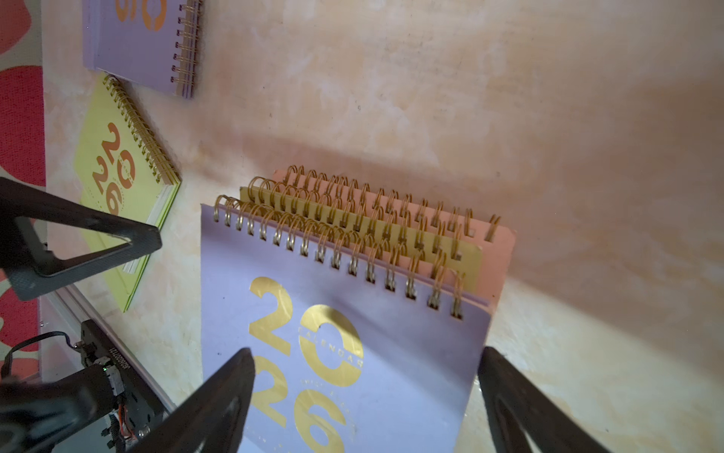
### How should the jaws travel relative to themselves to get to the lilac cover @ <403, 404>?
a: right 16 mm; down 22 mm; back 1 mm b: right 16 mm; up 22 mm; back 1 mm
a

